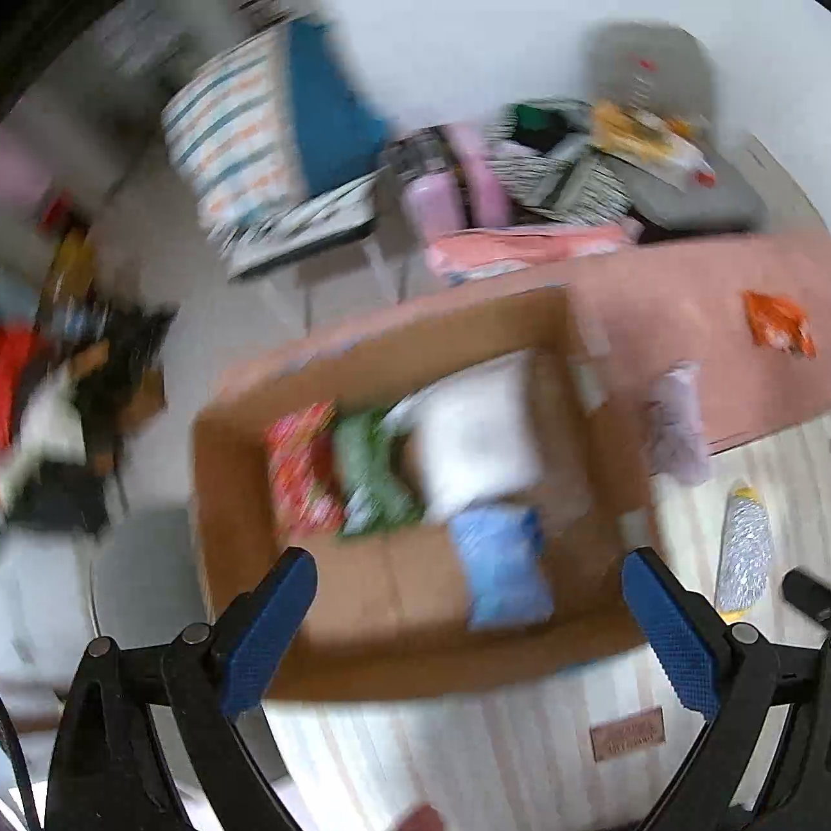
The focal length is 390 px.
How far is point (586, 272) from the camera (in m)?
0.383
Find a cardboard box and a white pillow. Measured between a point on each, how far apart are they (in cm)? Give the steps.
Cardboard box: at (383, 630), depth ≈ 32.4 cm
White pillow: at (472, 424), depth ≈ 29.8 cm
Gap across the image ≈ 20.3 cm
Depth gap = 32.4 - 29.8 = 2.6 cm
Straight-line distance = sqrt(gap across the image^2 + depth gap^2) = sqrt(20.3^2 + 2.6^2) = 20.5 cm
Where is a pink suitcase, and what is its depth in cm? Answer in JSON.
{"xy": [451, 192], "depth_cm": 77.6}
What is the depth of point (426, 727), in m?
0.302
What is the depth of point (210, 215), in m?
0.745
